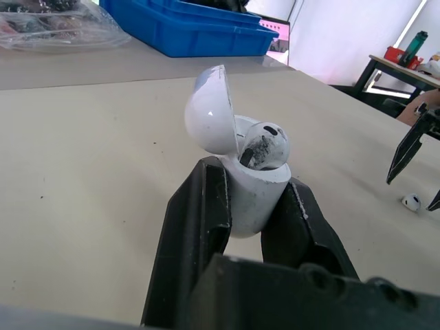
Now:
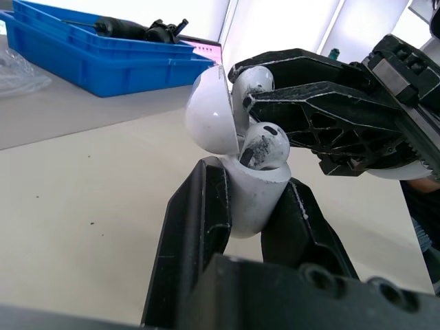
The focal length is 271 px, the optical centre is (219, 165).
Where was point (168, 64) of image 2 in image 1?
[233, 32]
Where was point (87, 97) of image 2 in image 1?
[158, 56]
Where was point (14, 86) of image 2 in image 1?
[102, 39]
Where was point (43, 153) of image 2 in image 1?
[120, 91]
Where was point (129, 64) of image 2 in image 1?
[197, 28]
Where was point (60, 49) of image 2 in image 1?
[140, 12]
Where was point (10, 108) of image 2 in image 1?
[98, 58]
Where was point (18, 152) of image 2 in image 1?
[102, 89]
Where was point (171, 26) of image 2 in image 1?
out of view
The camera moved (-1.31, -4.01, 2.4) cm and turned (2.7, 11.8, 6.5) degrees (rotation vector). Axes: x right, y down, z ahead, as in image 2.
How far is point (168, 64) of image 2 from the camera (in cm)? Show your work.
Match in image 1: (233, 32)
Lens distortion: small
Without the rotation = (233, 32) rotated by (-2.7, -11.8, -6.5) degrees = (163, 48)
Disparity in y = 48 - 64 = -16 px
Pixels from centre = 48 - 165 = -117 px
Depth = (focal length * move down - pixels from centre * move ahead) / disparity = (271 * (-4.01) - (-117) * 2.4) / (-16) = (-1086.71 - (-280.8)) / (-16) = -805.91 / (-16) = 50.4 cm
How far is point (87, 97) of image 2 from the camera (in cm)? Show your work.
Match in image 1: (158, 56)
Lens distortion: small
Without the rotation = (158, 56) rotated by (-2.7, -11.8, -6.5) degrees = (85, 74)
Disparity in y = 74 - 97 = -23 px
Pixels from centre = 74 - 165 = -91 px
Depth = (focal length * move down - pixels from centre * move ahead) / disparity = (271 * (-4.01) - (-91) * 2.4) / (-23) = (-1086.71 - (-218.4)) / (-23) = -868.31 / (-23) = 37.8 cm
